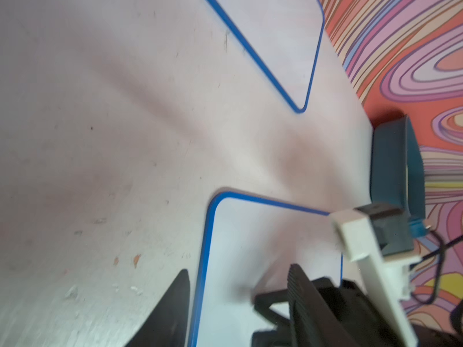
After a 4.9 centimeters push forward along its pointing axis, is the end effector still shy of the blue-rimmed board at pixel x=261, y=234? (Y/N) Y
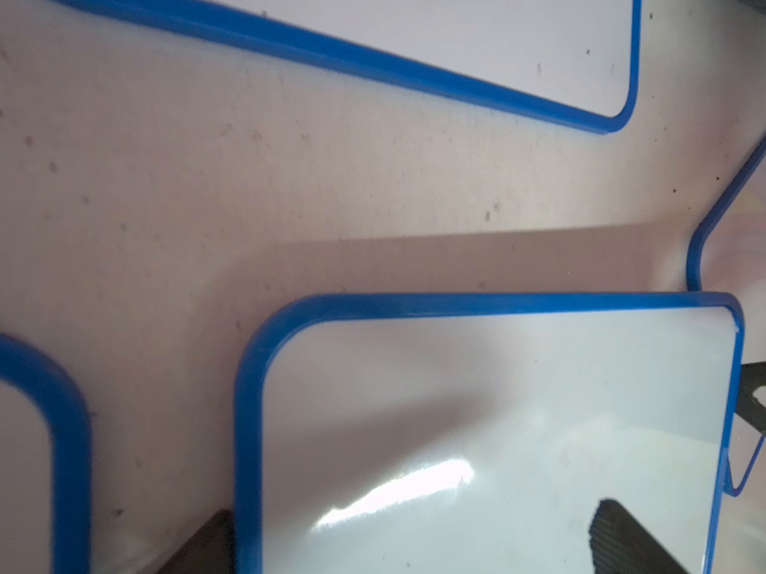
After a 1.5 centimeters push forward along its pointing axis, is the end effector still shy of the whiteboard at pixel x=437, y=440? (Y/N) Y
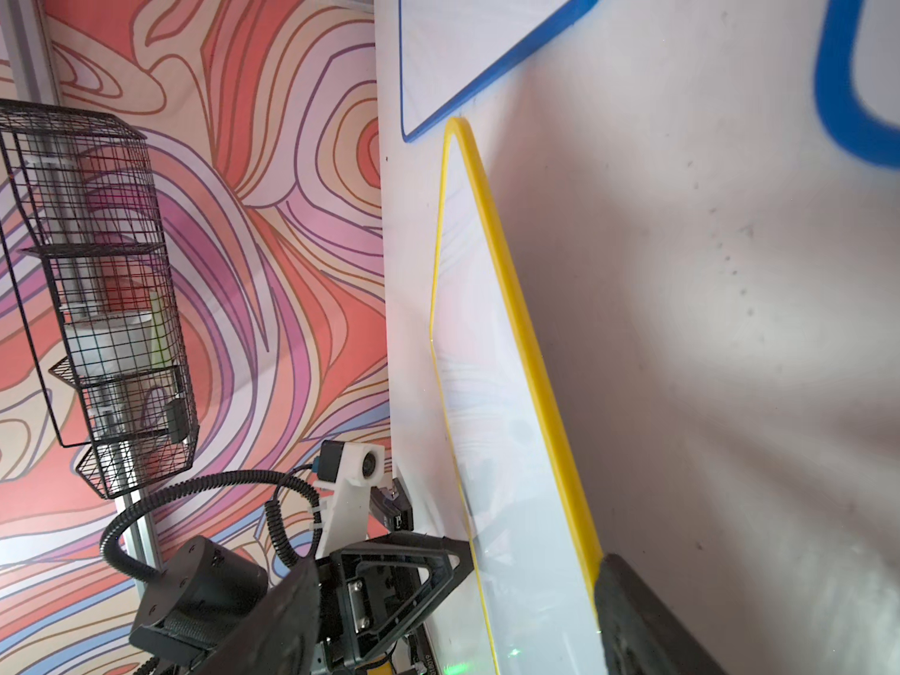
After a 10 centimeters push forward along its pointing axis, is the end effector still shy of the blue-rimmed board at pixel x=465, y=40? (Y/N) Y
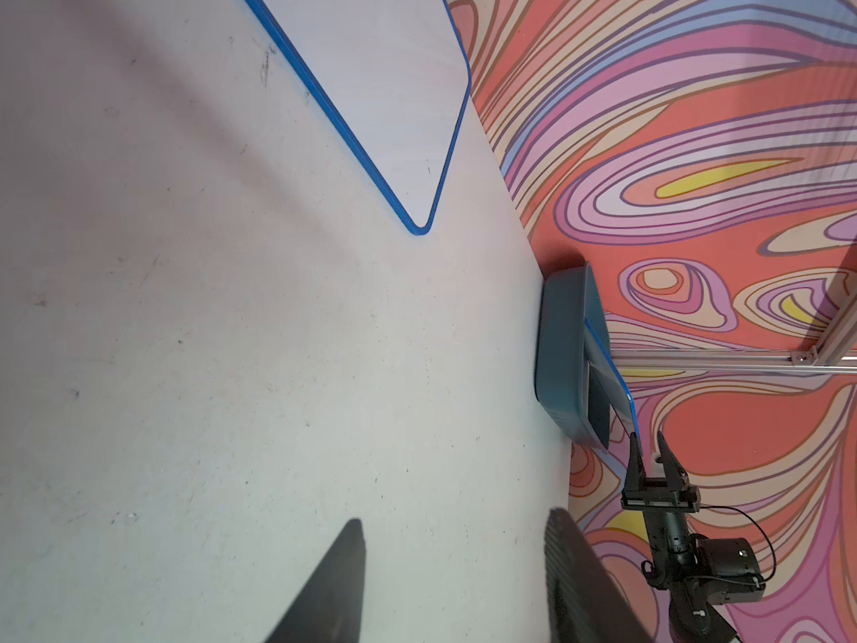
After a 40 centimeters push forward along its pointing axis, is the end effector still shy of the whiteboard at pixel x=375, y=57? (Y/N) N
